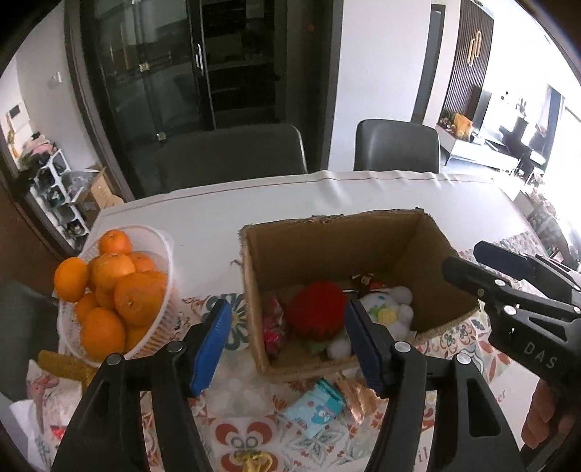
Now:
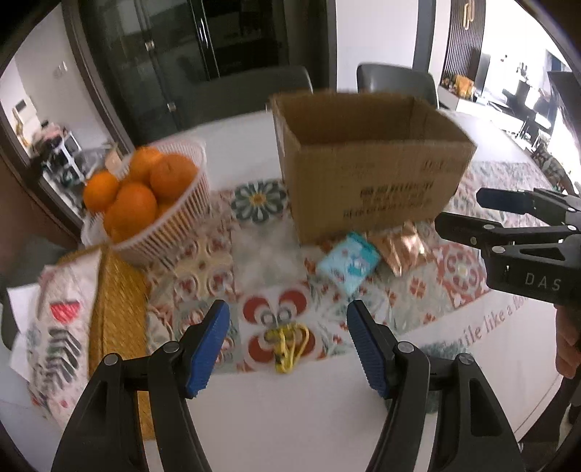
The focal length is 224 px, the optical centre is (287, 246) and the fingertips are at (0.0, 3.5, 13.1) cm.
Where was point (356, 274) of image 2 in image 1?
[319, 422]
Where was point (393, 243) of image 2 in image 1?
[360, 393]
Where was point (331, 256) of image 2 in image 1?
[296, 406]
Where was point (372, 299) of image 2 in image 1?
[333, 433]
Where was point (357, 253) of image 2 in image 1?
[323, 404]
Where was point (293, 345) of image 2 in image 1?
[259, 465]
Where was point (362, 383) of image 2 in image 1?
out of view
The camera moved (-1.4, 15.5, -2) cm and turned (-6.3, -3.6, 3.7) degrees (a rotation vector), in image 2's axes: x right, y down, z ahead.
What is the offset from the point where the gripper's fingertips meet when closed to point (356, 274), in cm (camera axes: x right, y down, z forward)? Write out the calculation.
Same point in image 1: (319, 422)
Lens distortion: too large to triangulate
Depth by eye ≈ 24.7 cm
Right of the camera ≈ 7.9 cm
Down from the camera ≈ 3.1 cm
Offset = (right, down, depth) − fingertips = (7.9, 3.1, 24.7) − (0.0, 3.5, 13.1) = (7.9, -0.4, 11.6) cm
Would the fingertips close on that exact spot? no
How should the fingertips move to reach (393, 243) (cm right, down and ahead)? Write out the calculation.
Same point in image 1: (360, 393)
Lens distortion: too large to triangulate
Depth by eye ≈ 25.7 cm
Right of the camera ≈ 13.1 cm
Down from the camera ≈ -0.4 cm
Offset = (right, down, depth) − fingertips = (13.1, -0.4, 25.7) − (0.0, 3.5, 13.1) = (13.1, -3.9, 12.6) cm
Would the fingertips close on that exact spot? no
